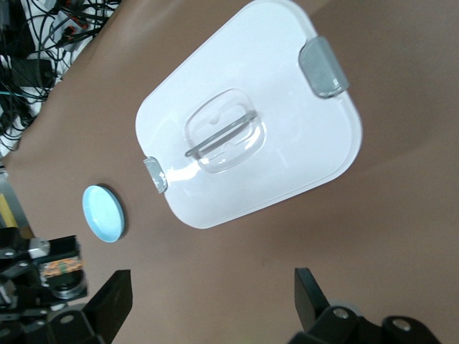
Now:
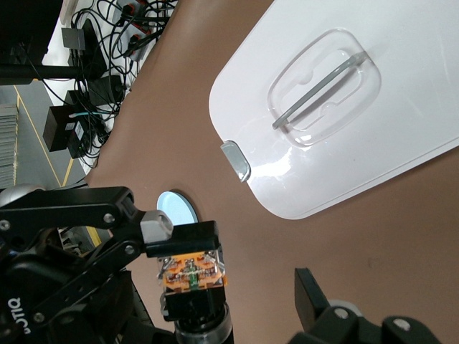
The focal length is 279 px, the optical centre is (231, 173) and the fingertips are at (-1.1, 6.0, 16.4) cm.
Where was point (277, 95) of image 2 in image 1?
[192, 128]
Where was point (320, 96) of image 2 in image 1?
[223, 136]
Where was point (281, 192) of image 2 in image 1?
[190, 206]
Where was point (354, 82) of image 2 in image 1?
[247, 131]
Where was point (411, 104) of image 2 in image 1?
[281, 156]
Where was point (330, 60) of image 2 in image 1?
[232, 111]
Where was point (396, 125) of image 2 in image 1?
[272, 169]
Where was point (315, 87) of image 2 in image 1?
[219, 131]
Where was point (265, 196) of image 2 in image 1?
[178, 207]
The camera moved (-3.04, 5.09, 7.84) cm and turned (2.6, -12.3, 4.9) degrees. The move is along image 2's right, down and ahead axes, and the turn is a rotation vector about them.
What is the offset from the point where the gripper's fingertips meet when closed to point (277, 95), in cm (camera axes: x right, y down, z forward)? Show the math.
In image 1: (192, 128)
Lens distortion: small
With the camera's turn undone = (192, 128) rotated by (-2.6, 12.3, -4.9) degrees = (249, 142)
Shift in y = 142 − 95 = 47 px
Pixels from centre = 142 − 173 = -31 px
Depth = (focal length × move down − pixels from centre × move ahead) / shift = (279 × 5.09 − (-31) × 7.84) / 47 = (1420.11 − (-243.04)) / 47 = 1663.15 / 47 = 35.4 cm
Right of the camera = (x − centre x) × depth / focal length = (277 − 231) × 35.4 / 279 = 5.8 cm
Down from the camera = (y − centre y) × depth / focal length = (95 − 173) × 35.4 / 279 = -9.9 cm
Offset = (right, down, depth) − fingertips = (5.8, -9.9, 35.4) − (-1.1, 6.0, 16.4) = (6.9, -15.9, 19.0) cm
Is that point where the fingertips would close? no
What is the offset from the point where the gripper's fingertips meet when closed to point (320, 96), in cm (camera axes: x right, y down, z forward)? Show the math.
In image 1: (223, 136)
Lens distortion: small
With the camera's turn undone = (223, 136) rotated by (-2.6, 12.3, -4.9) degrees = (281, 147)
Shift in y = 147 − 96 = 51 px
Pixels from centre = 147 − 173 = -26 px
Depth = (focal length × move down − pixels from centre × move ahead) / shift = (279 × 5.09 − (-26) × 7.84) / 51 = (1420.11 − (-203.84)) / 51 = 1623.95 / 51 = 31.8 cm
Right of the camera = (x − centre x) × depth / focal length = (320 − 231) × 31.8 / 279 = 10.1 cm
Down from the camera = (y − centre y) × depth / focal length = (96 − 173) × 31.8 / 279 = -8.8 cm
Offset = (right, down, depth) − fingertips = (10.1, -8.8, 31.8) − (-1.1, 6.0, 16.4) = (11.2, -14.8, 15.4) cm
Is that point where the fingertips would close? no
